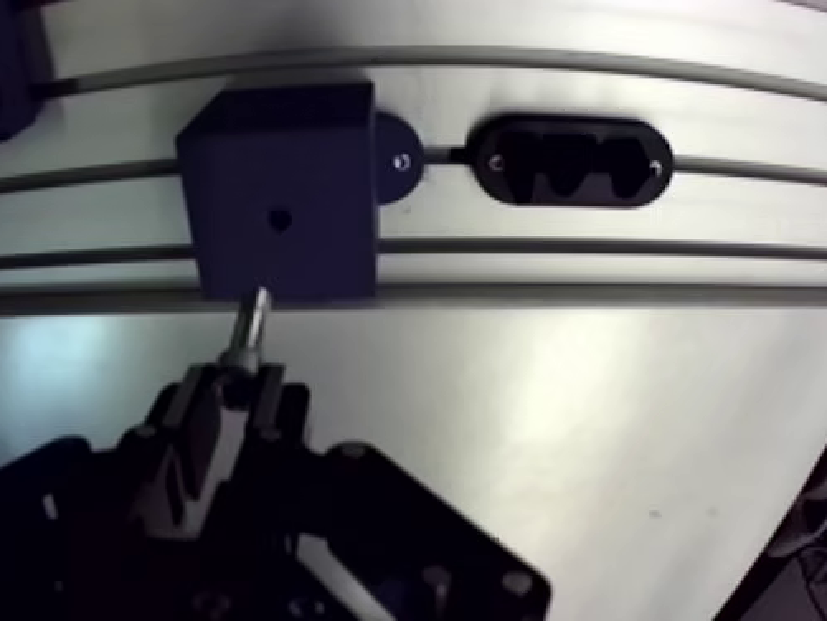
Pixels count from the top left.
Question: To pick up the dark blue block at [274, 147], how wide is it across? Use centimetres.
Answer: 7.4 centimetres

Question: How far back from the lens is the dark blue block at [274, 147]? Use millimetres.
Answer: 229 millimetres

